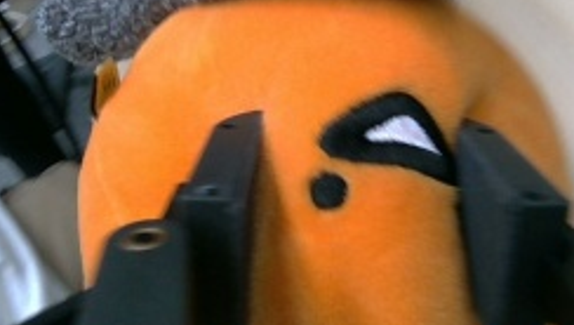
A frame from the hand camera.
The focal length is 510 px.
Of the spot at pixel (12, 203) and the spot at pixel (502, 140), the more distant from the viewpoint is the spot at pixel (12, 203).
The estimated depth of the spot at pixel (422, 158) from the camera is nine centimetres.
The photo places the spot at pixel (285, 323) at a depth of eight centimetres.
